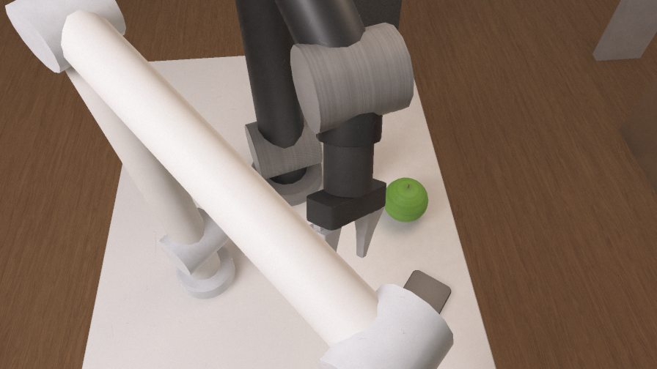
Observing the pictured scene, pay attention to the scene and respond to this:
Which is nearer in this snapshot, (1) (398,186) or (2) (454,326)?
(2) (454,326)

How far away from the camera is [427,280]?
2.705ft

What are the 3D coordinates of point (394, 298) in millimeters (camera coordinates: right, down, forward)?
(48, 83, 362)

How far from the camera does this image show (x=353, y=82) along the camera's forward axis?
522 mm

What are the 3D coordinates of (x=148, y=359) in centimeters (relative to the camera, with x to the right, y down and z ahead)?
(-27.5, 26.8, 75.8)

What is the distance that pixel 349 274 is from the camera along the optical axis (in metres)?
0.372

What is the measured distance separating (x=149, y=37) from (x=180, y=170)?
2.500 metres

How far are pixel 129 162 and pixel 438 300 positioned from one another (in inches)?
20.24

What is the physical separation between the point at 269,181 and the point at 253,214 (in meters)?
0.536

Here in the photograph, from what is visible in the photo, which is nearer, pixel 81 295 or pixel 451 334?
pixel 451 334

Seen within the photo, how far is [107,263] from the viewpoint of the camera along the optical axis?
2.803ft

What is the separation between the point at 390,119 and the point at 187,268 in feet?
1.777

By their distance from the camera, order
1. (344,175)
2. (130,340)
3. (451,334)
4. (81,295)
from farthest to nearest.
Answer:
(81,295) → (130,340) → (344,175) → (451,334)

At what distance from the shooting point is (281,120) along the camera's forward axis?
30.59 inches

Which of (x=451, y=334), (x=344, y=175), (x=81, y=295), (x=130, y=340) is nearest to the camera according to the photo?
(x=451, y=334)

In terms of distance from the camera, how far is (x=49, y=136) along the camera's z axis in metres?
2.223

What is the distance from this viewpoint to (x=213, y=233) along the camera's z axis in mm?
733

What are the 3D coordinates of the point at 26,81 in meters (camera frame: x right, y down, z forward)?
(-1.479, -0.505, 2.436)

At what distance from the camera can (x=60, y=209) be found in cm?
199.0

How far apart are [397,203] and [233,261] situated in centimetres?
29.8

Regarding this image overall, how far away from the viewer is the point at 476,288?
178.3 centimetres

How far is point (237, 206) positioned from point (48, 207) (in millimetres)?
1927

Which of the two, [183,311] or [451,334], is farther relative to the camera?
[183,311]
